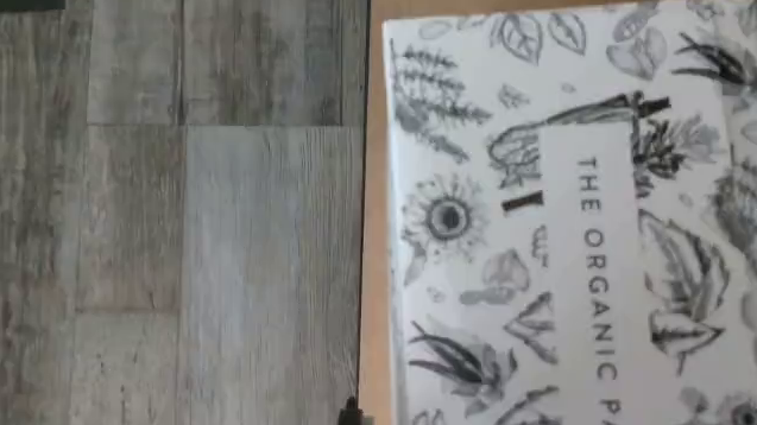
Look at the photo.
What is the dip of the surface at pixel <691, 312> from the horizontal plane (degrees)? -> Roughly 5 degrees.
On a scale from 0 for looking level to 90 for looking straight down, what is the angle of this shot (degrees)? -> Roughly 87 degrees.
